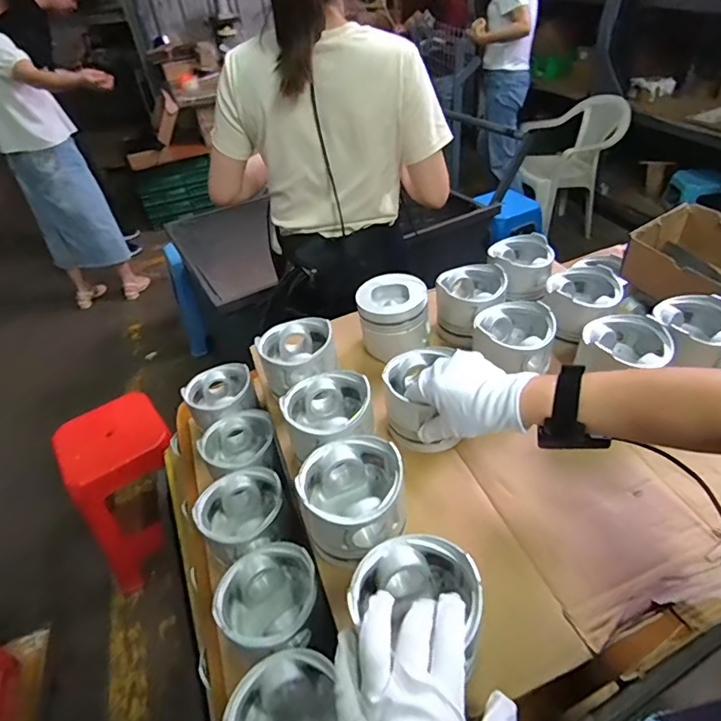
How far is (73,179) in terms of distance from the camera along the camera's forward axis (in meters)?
2.32

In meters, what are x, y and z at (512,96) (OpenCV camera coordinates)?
(0.763, -1.326, 2.396)

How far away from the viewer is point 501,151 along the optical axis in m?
2.48

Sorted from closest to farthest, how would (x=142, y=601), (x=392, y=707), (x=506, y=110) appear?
(x=392, y=707)
(x=142, y=601)
(x=506, y=110)

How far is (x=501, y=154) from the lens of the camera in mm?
2502

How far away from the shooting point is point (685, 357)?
602 millimetres

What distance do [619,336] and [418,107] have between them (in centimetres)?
58.8

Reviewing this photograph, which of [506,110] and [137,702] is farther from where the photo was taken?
[506,110]

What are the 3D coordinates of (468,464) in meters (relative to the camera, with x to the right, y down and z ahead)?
(0.129, 0.123, 0.593)

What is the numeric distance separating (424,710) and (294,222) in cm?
95.8

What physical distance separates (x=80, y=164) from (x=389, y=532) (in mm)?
2526

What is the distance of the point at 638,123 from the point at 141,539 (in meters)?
2.76

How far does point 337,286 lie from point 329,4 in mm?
532

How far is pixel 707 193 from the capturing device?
2273 millimetres

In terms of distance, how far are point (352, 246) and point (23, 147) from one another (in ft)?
6.43

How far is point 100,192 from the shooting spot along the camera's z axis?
2.42 meters

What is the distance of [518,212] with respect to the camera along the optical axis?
2311mm

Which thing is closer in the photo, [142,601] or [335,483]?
[335,483]

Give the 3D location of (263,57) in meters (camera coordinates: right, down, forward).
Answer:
(-0.182, -0.568, 0.899)

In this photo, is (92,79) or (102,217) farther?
(102,217)

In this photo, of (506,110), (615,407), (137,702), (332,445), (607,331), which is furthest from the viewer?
(506,110)

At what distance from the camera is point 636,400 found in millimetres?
408

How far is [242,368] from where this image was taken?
81.5cm
